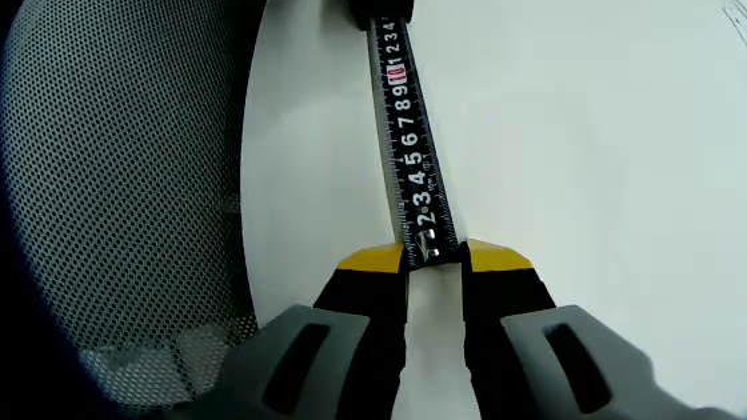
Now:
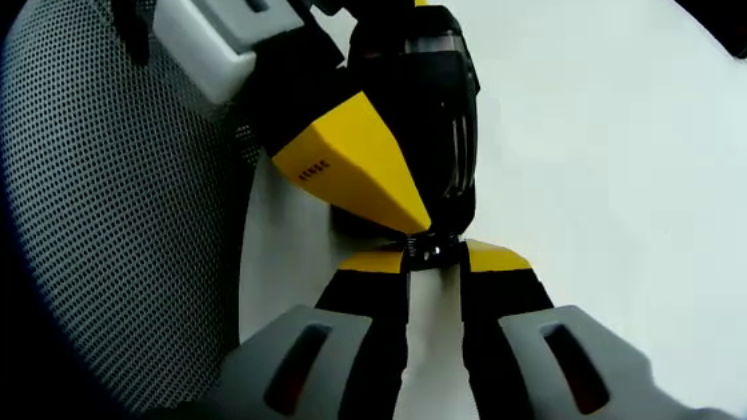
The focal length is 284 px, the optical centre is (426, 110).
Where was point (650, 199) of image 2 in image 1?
[572, 16]
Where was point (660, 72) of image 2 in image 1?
out of view
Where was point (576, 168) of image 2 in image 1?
out of view
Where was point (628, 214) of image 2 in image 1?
[552, 21]
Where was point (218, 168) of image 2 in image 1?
[236, 25]
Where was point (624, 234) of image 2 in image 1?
[549, 32]
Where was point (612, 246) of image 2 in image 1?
[539, 38]
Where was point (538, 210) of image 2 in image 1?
[475, 11]
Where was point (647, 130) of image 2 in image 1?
out of view
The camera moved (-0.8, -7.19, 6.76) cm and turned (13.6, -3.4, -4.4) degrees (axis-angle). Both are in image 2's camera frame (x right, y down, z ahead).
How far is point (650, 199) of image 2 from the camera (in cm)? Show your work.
In image 1: (572, 16)
Lens distortion: too large to triangulate
Depth ≈ 12.6 cm
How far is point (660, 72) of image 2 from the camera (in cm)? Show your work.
In image 1: out of view, so can't triangulate
Depth ≈ 19.7 cm
